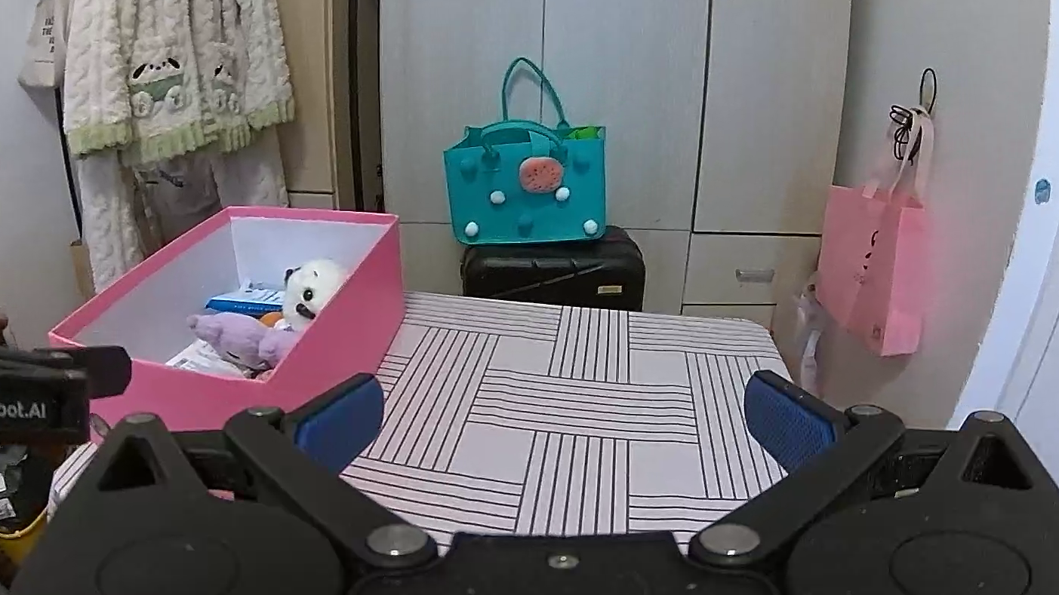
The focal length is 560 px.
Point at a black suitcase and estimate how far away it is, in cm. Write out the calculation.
Location: (555, 270)
Edge pixels: (463, 255), (646, 270)
Size in pixels = √((646 - 463)² + (270 - 255)²) = 184 px
Real size ≈ 35.5 cm
Depth = focal length × real size / size in pixels = 560 × 35.5 / 184 = 108.0 cm
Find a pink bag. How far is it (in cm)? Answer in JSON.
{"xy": [872, 259], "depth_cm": 91.4}
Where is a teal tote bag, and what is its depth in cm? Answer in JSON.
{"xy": [529, 183], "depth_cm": 102.2}
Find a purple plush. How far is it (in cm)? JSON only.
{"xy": [231, 334], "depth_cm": 38.8}
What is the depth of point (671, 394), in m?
0.471
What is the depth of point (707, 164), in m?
1.229
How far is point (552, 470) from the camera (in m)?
0.378
